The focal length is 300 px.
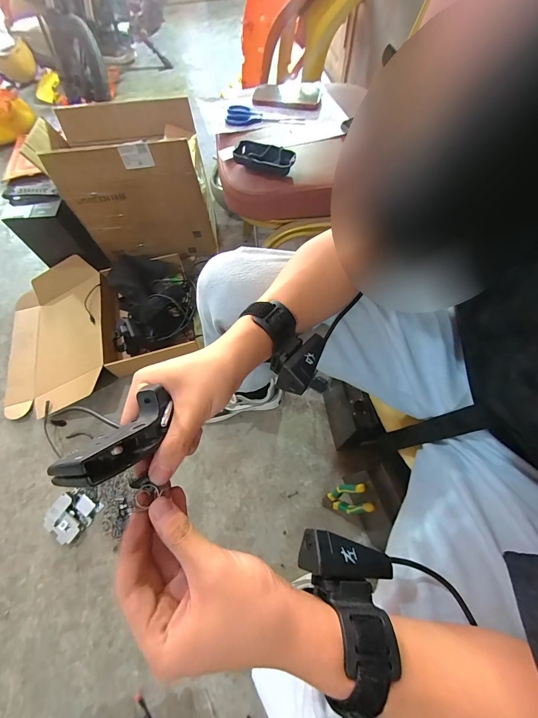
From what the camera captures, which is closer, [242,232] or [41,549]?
[41,549]

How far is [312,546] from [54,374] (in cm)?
83.7

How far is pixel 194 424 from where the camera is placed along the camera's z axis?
22.1 centimetres

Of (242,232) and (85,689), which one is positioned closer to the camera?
(85,689)

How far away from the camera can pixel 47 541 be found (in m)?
0.683

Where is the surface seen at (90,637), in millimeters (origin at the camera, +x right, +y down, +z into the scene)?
(-369, 572, 618)

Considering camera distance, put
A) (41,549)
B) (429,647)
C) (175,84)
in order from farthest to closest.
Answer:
(175,84) → (41,549) → (429,647)

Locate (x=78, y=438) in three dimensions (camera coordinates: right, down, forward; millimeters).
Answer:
(-491, 206, 774)

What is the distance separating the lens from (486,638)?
21.8 cm

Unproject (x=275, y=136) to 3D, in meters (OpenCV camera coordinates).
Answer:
(0.012, -0.399, 0.539)

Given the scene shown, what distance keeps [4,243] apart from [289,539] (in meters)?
1.317

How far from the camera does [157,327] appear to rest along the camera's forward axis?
2.685 feet

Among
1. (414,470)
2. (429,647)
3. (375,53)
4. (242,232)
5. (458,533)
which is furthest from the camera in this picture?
(242,232)

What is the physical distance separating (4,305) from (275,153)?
0.947m

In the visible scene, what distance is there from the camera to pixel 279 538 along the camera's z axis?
0.714 meters

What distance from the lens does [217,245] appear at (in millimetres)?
1024

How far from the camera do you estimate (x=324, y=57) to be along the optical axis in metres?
0.777

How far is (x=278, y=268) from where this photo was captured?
0.355 metres

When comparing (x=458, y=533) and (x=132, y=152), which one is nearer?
(x=458, y=533)

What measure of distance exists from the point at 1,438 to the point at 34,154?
67.1 cm

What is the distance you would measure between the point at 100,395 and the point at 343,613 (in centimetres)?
80.4

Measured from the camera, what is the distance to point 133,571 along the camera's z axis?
0.612 feet

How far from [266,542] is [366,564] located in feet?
1.801
